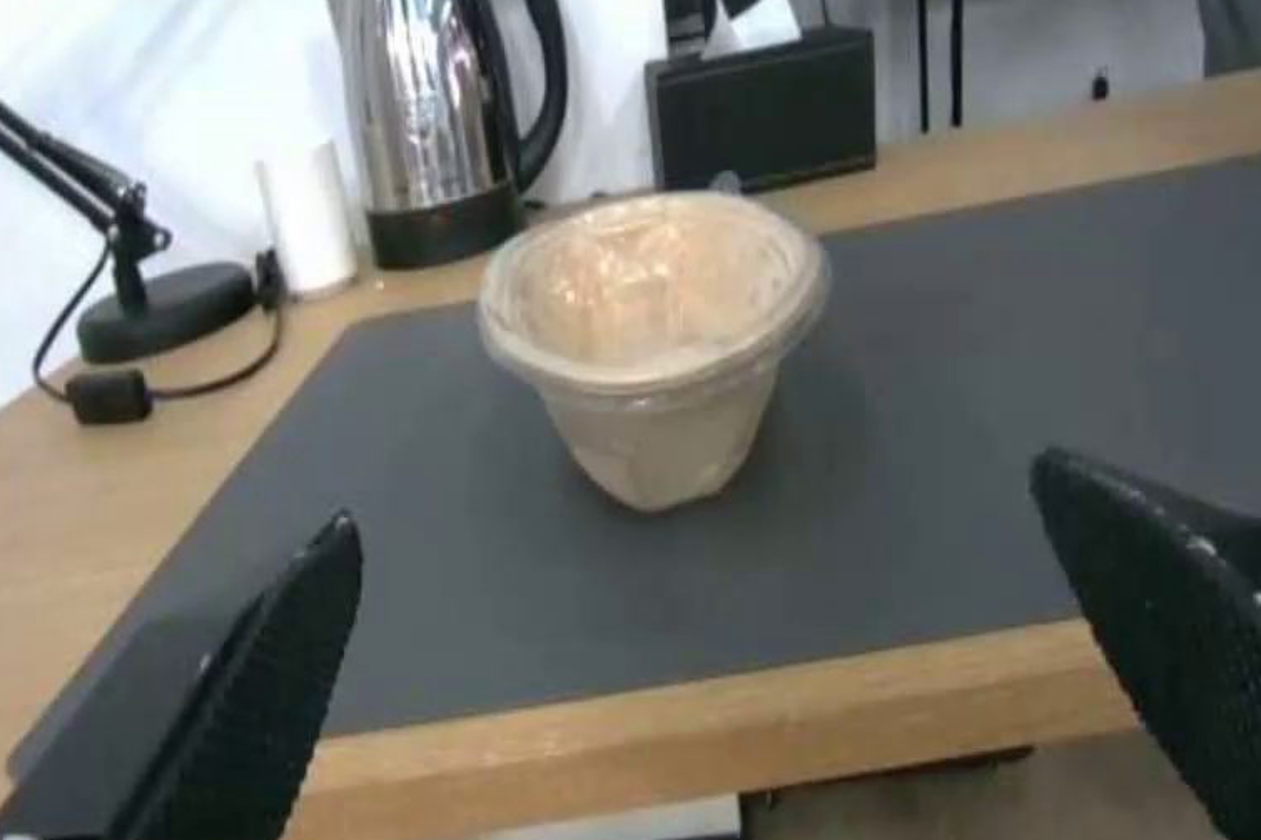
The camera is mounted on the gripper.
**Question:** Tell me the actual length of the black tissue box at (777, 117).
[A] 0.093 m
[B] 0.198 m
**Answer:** B

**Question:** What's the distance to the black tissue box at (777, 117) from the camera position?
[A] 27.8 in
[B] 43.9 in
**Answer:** A

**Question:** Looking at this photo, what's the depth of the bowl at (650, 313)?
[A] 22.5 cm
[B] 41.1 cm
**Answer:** B

